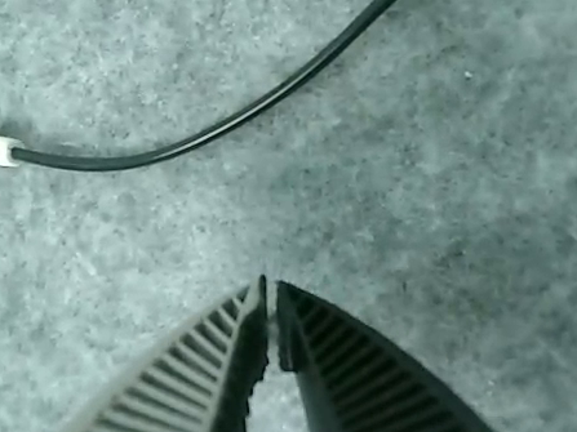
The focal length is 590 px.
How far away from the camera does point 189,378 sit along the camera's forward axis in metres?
0.095

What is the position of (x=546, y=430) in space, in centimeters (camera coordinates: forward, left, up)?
(12.1, -5.4, -4.4)

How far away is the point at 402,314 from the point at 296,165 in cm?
4.1

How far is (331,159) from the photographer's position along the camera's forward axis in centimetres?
13.2

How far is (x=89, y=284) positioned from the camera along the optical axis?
14.9cm

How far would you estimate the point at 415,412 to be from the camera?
0.289ft

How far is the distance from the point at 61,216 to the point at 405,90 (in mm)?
90

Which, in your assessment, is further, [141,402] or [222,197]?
[222,197]

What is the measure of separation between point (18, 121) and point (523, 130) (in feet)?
0.404

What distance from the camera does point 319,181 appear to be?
0.435ft

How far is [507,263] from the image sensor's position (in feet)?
0.401

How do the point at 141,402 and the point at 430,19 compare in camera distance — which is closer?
the point at 141,402

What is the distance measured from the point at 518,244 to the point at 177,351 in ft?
0.236

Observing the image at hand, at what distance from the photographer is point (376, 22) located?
0.128 metres

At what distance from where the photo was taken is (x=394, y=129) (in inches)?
5.02

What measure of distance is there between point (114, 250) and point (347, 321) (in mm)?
67

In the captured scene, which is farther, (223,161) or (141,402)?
(223,161)

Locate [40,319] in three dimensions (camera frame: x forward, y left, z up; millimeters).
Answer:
(153, 62, -26)

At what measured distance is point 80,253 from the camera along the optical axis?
5.90 inches

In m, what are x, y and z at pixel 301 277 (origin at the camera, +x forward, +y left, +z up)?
(0.135, -0.003, -0.014)
